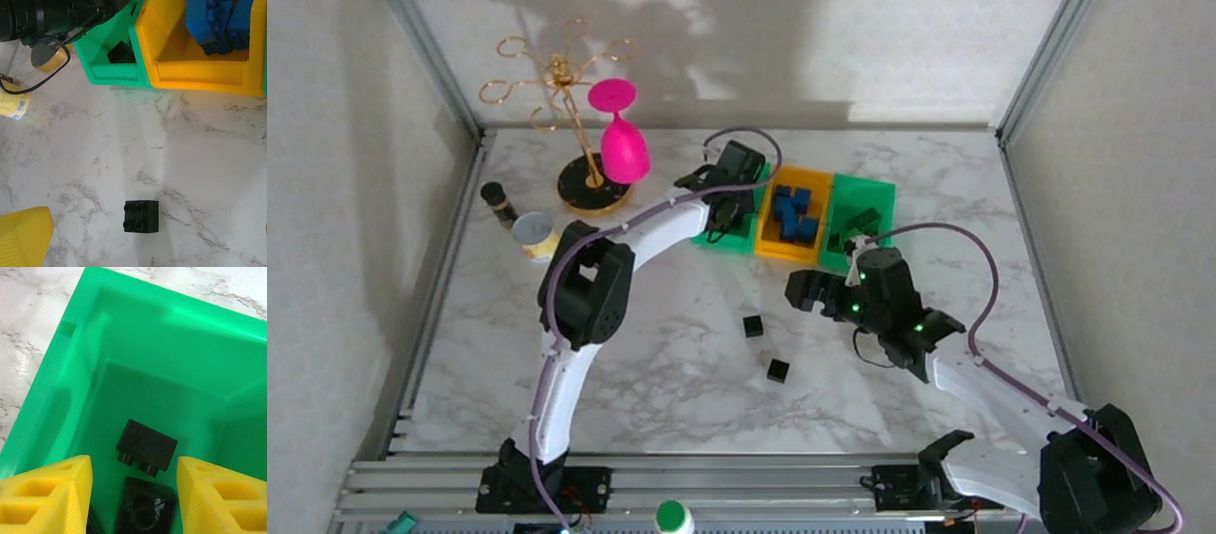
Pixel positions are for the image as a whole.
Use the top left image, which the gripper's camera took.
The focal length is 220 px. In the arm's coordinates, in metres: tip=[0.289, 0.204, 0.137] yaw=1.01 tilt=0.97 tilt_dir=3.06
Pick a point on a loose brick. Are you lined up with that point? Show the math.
Loose brick: pixel (141, 216)
Going straight down, the gripper lands at: (239, 222)
Gap right in the image ≈ -0.091 m
Gap up in the image ≈ 0.006 m
Image right, in the arm's axes = (cos(yaw), sin(yaw)) = (cos(1.01), sin(1.01)) = (0.532, 0.847)
Image up, in the arm's axes = (-sin(yaw), cos(yaw)) = (-0.847, 0.532)
Move = gap right · image right + gap up · image up = -0.091 · (0.532, 0.847) + 0.006 · (-0.847, 0.532) = (-0.053, -0.074) m
Target = tip + move = (0.289, 0.204) + (-0.053, -0.074) = (0.236, 0.130) m
Distance to move = √((-0.053)² + (-0.074)²) = 0.091 m
Lined up (within 0.02 m)? 0.091 ≥ 0.02, so no
